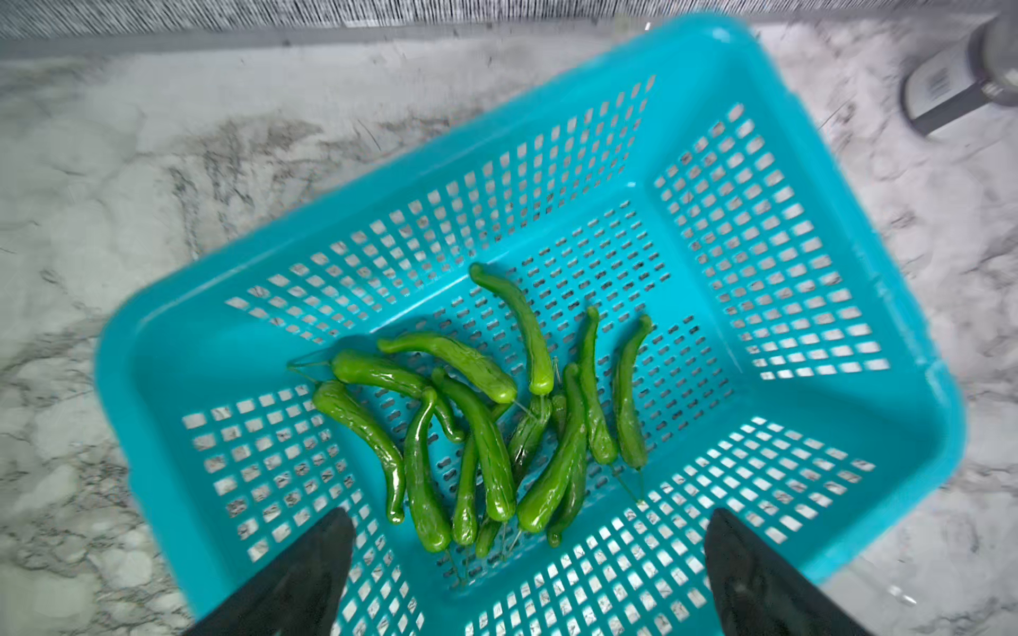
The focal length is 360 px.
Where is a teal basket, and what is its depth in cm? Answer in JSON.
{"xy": [648, 191], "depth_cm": 28.5}
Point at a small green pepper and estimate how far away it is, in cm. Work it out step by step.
Pixel: (472, 363)
Opposite edges: (398, 337), (516, 389)
Span in pixels = sqrt((516 - 398)**2 + (389 - 337)**2) = 129 px
True span ~ 8.7 cm
Depth = focal length * true span / span in pixels = 360 * 8.7 / 129 = 24.3 cm
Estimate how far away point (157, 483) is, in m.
0.142
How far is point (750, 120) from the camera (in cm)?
21.0
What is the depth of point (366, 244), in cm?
19.0
